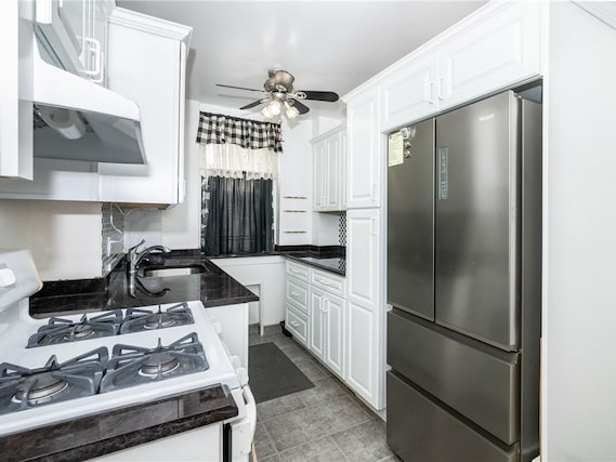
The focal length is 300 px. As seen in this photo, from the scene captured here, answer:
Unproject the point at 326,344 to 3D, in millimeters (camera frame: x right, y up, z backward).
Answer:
(153, -960, -2565)

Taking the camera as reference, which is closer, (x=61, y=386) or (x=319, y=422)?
(x=61, y=386)

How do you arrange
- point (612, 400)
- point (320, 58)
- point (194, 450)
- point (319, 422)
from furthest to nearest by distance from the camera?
point (320, 58) → point (319, 422) → point (612, 400) → point (194, 450)

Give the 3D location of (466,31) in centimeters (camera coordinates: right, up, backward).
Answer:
(69, 87, -134)

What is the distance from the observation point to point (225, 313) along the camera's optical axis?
5.05 ft

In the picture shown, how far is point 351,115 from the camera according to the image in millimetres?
2162

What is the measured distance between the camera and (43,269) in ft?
4.93

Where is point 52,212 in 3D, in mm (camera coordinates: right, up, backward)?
(-1268, 91, -1486)

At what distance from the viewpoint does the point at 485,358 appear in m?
1.22

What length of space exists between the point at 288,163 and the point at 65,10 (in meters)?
2.96

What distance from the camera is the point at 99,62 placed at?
1.07 m

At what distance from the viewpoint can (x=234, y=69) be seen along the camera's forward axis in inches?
104

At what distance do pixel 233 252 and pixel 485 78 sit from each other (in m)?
3.02

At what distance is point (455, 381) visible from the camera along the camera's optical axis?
134cm

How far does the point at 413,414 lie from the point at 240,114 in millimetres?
3356

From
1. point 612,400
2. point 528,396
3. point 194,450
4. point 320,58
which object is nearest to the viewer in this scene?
point 194,450

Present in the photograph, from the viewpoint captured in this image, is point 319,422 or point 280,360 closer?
point 319,422

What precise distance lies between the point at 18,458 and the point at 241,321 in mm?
1066

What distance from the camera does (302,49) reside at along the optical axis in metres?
2.33

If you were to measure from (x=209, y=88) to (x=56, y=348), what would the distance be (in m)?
2.71

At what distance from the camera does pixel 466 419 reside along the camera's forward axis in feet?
4.37

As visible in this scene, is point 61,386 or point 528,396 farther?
point 528,396

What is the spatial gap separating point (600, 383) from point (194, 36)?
3.04m
